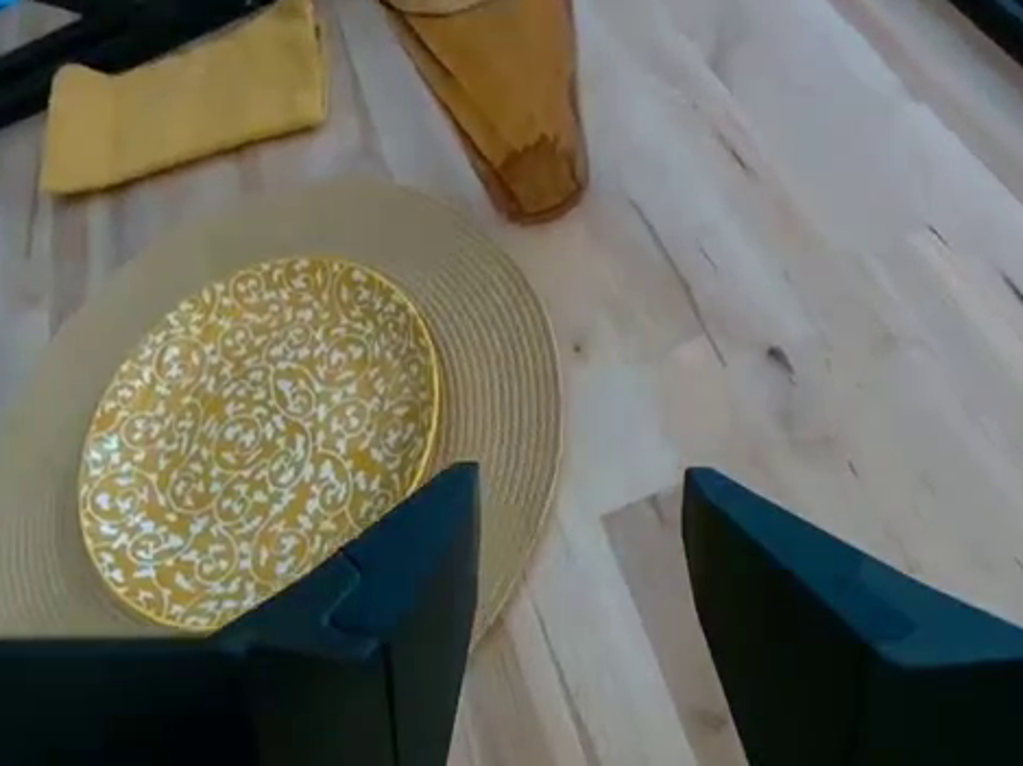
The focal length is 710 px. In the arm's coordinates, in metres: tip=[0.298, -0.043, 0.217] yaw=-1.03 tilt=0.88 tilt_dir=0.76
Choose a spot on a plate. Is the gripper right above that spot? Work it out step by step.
Plate: pixel (260, 441)
Where the gripper would land: (672, 661)
Offset right in the picture ≈ -0.222 m
Offset up in the picture ≈ 0.122 m
Picture right, in the arm's axes = (cos(yaw), sin(yaw)) = (cos(-1.03), sin(-1.03)) = (0.515, -0.857)
Picture up, in the arm's axes = (-sin(yaw), cos(yaw)) = (0.857, 0.515)
Move = offset right × picture right + offset up × picture up = -0.222 × (0.515, -0.857) + 0.122 × (0.857, 0.515) = (-0.010, 0.253) m
New position = tip + move = (0.298, -0.043) + (-0.010, 0.253) = (0.288, 0.210) m
Distance to move = √((-0.010)² + 0.253²) = 0.253 m
Lined up (within 0.02 m)? 0.253 ≥ 0.02, so no
